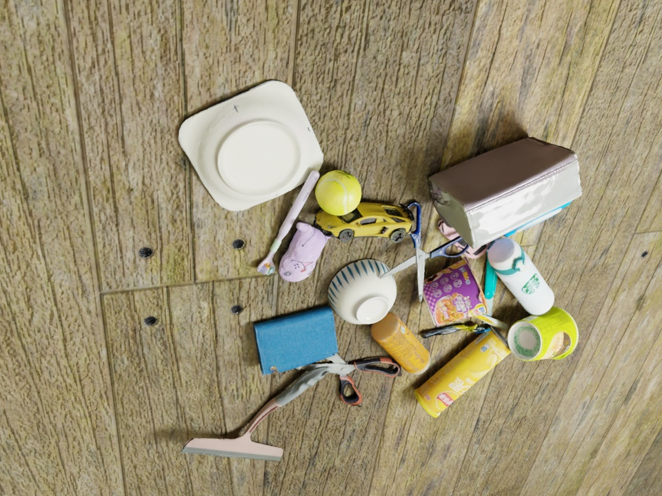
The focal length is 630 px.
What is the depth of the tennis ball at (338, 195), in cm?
91.2
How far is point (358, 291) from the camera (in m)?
1.024
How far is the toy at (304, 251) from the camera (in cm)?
96.6
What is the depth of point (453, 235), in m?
1.076
